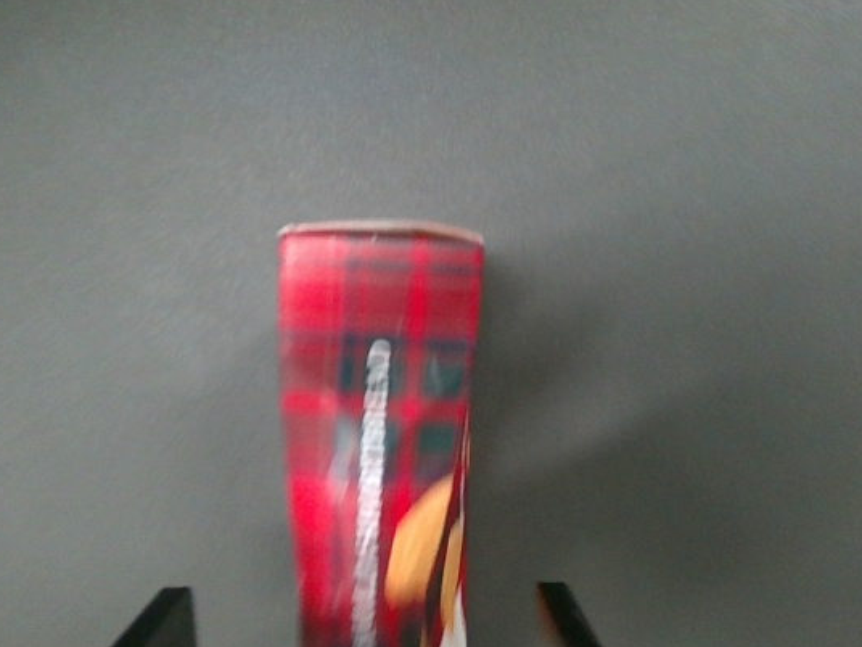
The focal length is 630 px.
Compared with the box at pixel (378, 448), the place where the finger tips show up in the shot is lower.
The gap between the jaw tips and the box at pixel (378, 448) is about 0.049 m.
